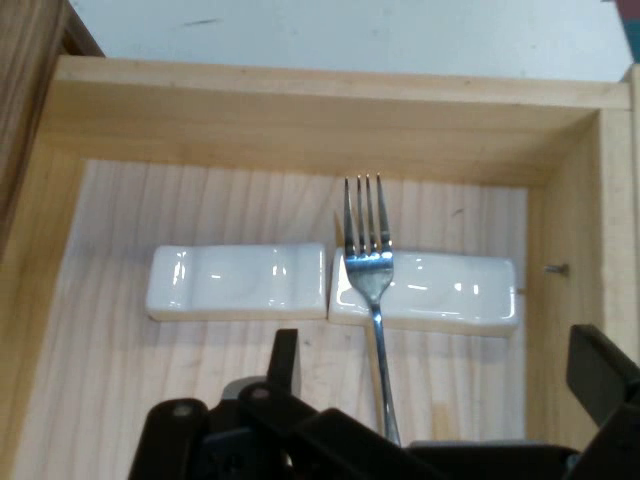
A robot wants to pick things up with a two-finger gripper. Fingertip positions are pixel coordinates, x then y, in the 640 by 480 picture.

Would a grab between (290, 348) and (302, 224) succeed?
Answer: Yes

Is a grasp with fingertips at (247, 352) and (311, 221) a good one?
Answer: Yes

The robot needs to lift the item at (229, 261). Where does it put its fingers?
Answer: [[310, 235], [335, 339]]

